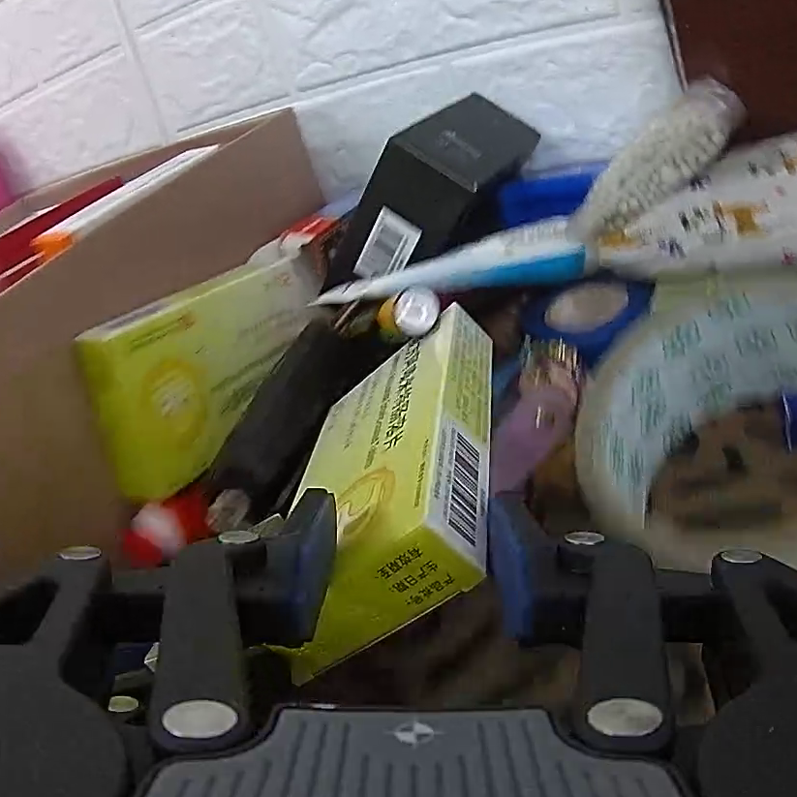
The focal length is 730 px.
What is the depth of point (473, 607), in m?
0.200
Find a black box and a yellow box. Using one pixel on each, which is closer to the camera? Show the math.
Black box: pixel (423, 203), depth: about 30.8 cm
Yellow box: pixel (170, 374), depth: about 26.4 cm
Comparison: 26.4 < 30.8
Answer: yellow box
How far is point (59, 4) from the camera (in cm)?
43.0
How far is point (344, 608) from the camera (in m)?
0.130
